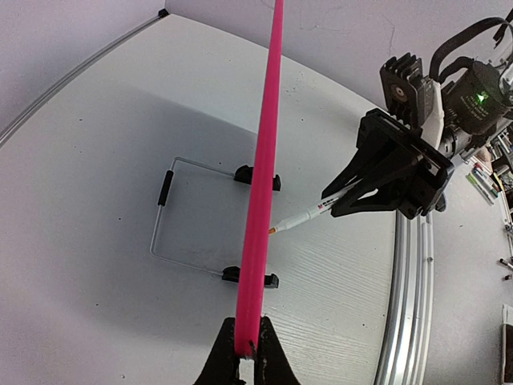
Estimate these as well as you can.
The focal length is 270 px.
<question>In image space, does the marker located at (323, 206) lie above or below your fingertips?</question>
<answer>above</answer>
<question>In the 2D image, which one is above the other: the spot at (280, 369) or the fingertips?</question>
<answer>the fingertips</answer>
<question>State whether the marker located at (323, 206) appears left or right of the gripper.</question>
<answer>right</answer>
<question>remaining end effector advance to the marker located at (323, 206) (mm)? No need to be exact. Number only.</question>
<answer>124</answer>
